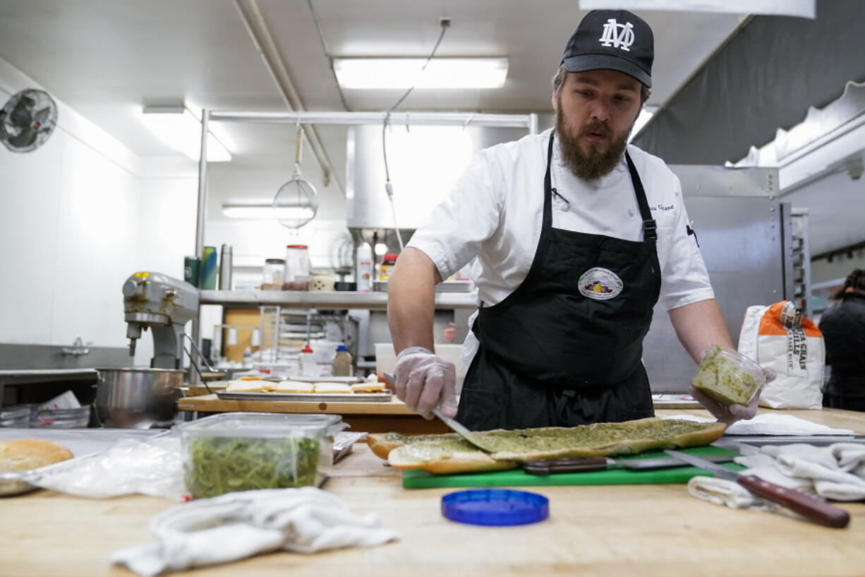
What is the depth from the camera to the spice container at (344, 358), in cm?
359.2
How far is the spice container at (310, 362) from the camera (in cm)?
354.9
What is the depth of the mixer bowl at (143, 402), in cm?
228.7
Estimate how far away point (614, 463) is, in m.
1.032
